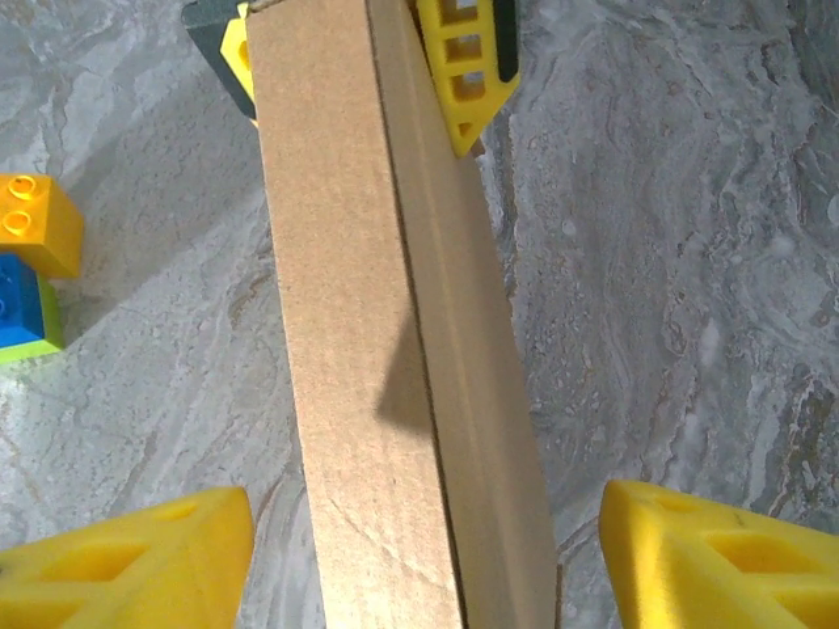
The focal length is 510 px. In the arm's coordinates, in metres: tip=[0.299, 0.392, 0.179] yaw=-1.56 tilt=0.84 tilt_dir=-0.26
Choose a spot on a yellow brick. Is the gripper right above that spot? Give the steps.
Yellow brick: pixel (33, 223)
Going straight down, the gripper lands at: (413, 508)
Gap right in the image ≈ -0.128 m
Gap up in the image ≈ 0.109 m
Image right, in the arm's axes = (cos(yaw), sin(yaw)) = (cos(-1.56), sin(-1.56)) = (0.011, -1.000)
Image up, in the arm's axes = (-sin(yaw), cos(yaw)) = (1.000, 0.011)
Move = gap right × image right + gap up × image up = -0.128 × (0.011, -1.000) + 0.109 × (1.000, 0.011) = (0.108, 0.129) m
Target = tip + move = (0.299, 0.392) + (0.108, 0.129) = (0.407, 0.521) m
Distance to move = √(0.108² + 0.129²) = 0.168 m
Lined up (within 0.02 m)? 0.168 ≥ 0.02, so no
